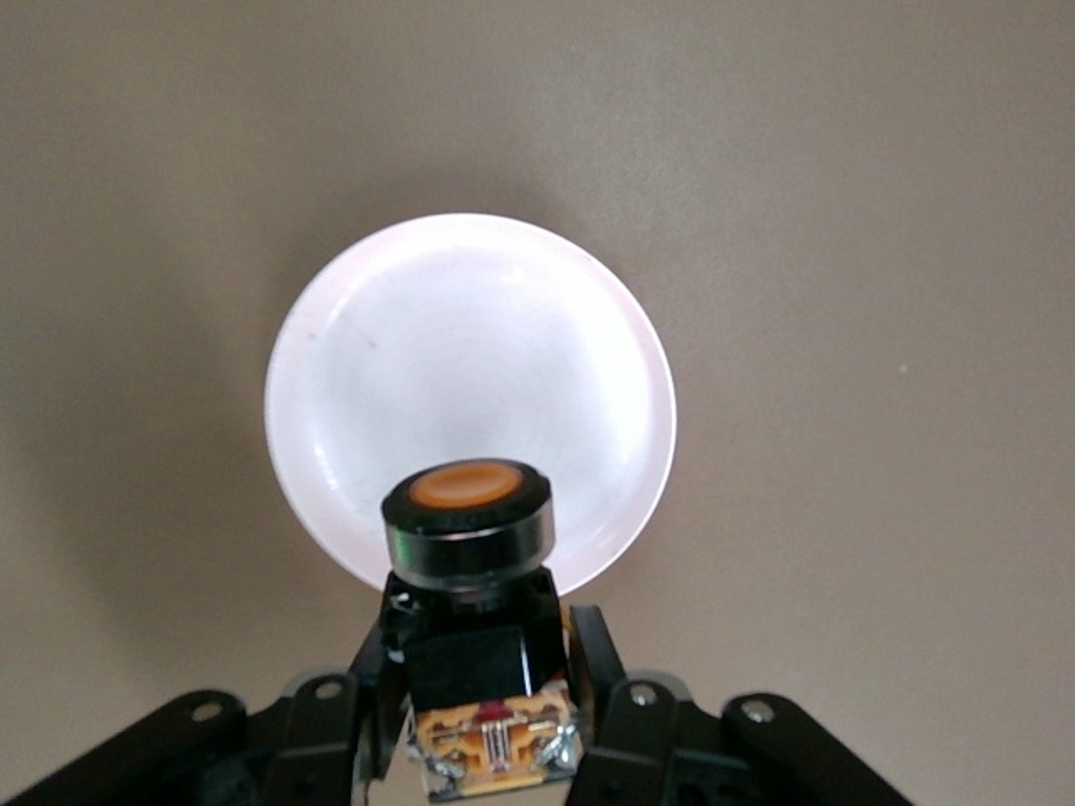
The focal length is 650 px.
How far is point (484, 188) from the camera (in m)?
0.28
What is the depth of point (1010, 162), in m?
0.27
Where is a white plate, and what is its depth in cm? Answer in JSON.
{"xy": [457, 336], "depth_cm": 29.1}
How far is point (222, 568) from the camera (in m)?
0.33
